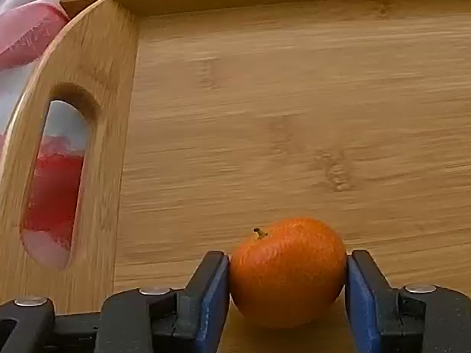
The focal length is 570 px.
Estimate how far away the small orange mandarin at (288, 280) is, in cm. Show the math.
Real span ≈ 3.0 cm
Edges: (288, 218), (288, 329)
Span in the image = 329 - 218 = 111 px
Depth = focal length * real span / span in the image = 570 * 3.0 / 111 = 15.4 cm
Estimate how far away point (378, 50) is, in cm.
26.3
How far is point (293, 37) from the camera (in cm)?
27.0
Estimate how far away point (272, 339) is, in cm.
16.6
